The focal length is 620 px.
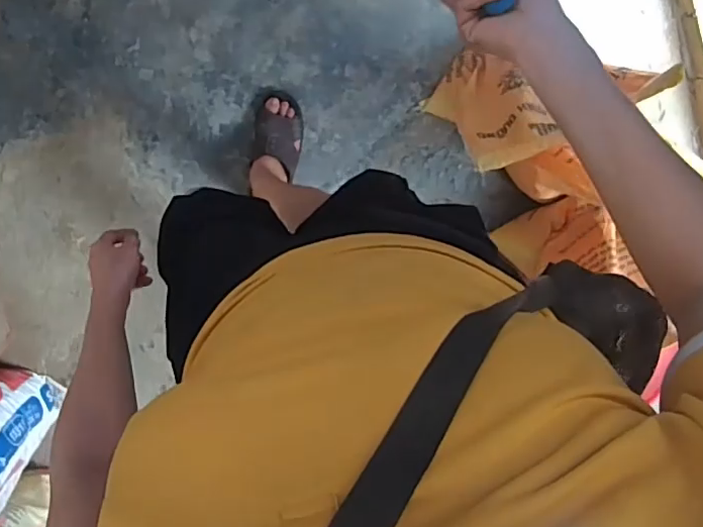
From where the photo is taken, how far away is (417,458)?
0.237 m

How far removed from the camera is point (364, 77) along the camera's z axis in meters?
1.242

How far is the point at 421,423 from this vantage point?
9.85 inches

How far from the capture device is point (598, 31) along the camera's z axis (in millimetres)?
1223

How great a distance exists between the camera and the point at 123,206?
1247 mm

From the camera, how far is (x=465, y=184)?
1390 mm

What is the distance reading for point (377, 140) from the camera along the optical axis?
1.279 metres

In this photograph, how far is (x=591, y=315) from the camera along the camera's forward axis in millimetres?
474

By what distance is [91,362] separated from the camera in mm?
516

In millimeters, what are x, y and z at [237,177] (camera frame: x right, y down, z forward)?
(-238, -176, 1274)
